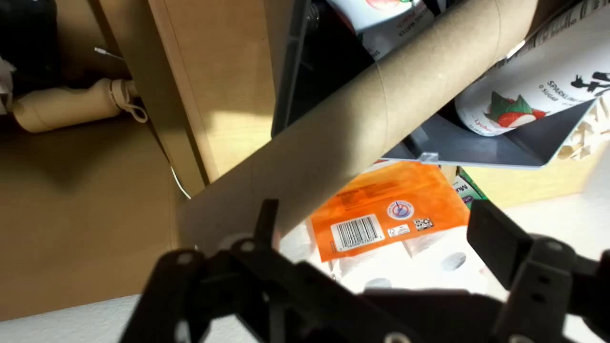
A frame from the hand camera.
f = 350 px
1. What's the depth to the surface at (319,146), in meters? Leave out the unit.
0.182
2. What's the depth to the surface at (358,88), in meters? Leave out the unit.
0.191
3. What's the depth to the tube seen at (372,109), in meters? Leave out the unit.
0.187
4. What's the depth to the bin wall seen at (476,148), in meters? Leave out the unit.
0.281
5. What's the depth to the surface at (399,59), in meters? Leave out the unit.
0.195
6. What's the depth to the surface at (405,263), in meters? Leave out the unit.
0.451
